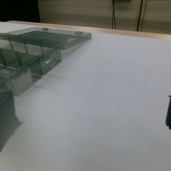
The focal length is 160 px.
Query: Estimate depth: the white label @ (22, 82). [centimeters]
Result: 22.8 cm
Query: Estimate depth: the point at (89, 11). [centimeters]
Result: 148.8 cm
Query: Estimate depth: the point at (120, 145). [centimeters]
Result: 16.2 cm
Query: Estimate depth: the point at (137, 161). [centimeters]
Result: 14.8 cm
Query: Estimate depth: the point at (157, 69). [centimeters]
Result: 27.3 cm
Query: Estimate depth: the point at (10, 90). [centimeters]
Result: 22.1 cm
